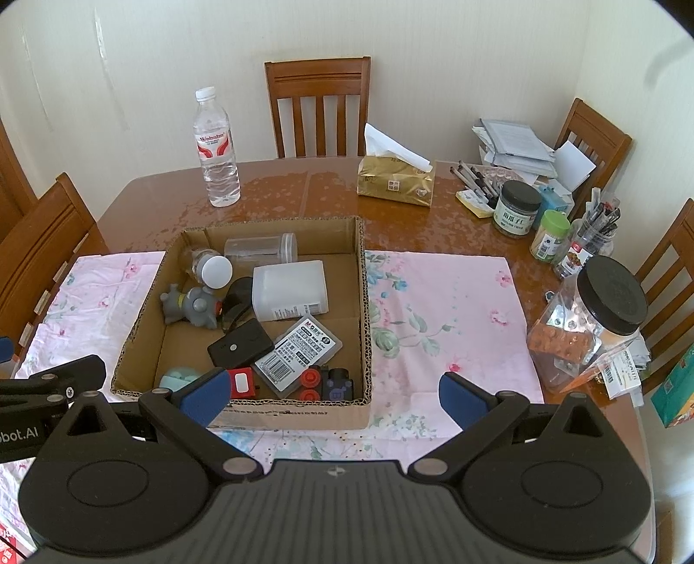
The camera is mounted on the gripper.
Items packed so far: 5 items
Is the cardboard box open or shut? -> The cardboard box is open at the top.
If I drew a straight line from the black flat box at (239, 347) to the open cardboard box at (362, 312), how long would it be? Use a full sentence. -> The straight-line distance between the black flat box at (239, 347) and the open cardboard box at (362, 312) is 137 millimeters.
Depth to the gold tissue pack at (397, 184), please. Use a full sentence. -> The picture puts the gold tissue pack at (397, 184) at a depth of 520 millimeters.
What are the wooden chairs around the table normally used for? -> Sitting on
camera to the open cardboard box at (362, 312) distance pls
Use a full sentence. -> The range from the camera to the open cardboard box at (362, 312) is 313 millimeters.
closer to camera: the large black-lidded jar at (594, 321) or point (245, 439)? Use a full sentence. -> Out of the large black-lidded jar at (594, 321) and point (245, 439), closest to the camera is the large black-lidded jar at (594, 321).
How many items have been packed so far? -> 5 items
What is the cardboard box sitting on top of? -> A table with a floral cloth
